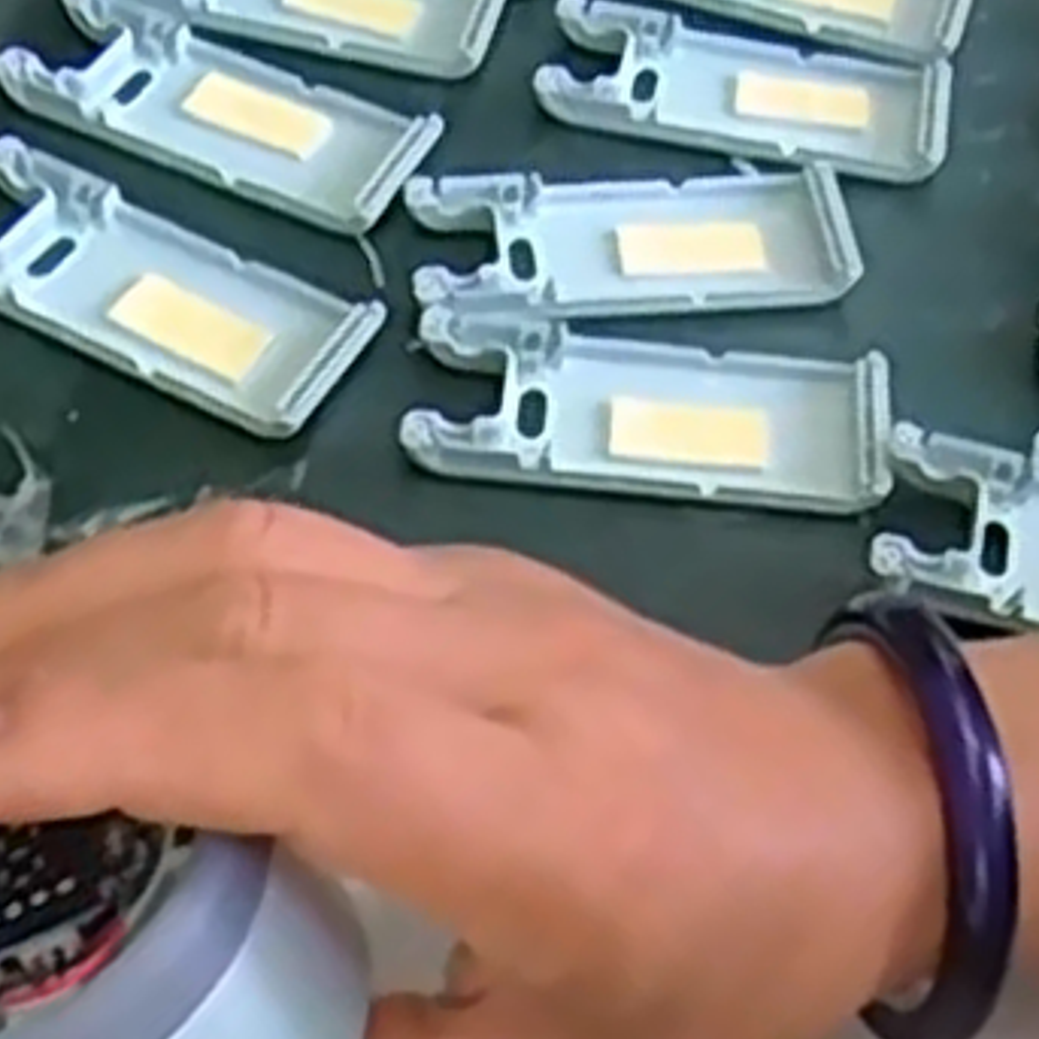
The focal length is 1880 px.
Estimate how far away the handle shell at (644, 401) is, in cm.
41.5
